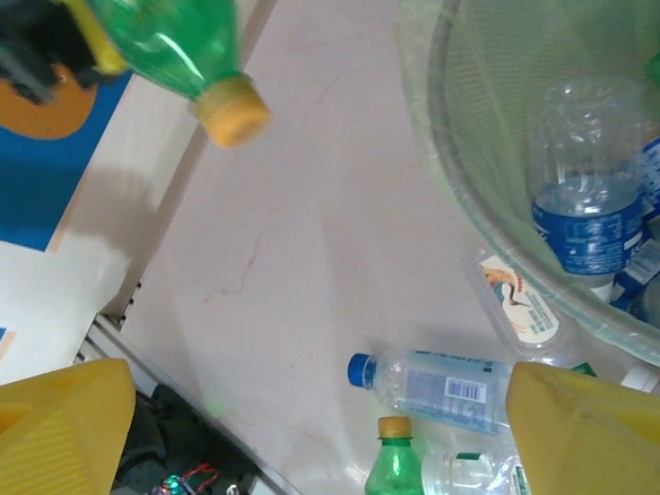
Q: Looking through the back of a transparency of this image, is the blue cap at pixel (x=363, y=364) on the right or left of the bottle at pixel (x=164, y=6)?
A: Left
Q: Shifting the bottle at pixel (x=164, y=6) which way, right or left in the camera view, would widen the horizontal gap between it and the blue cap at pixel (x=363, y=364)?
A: Left
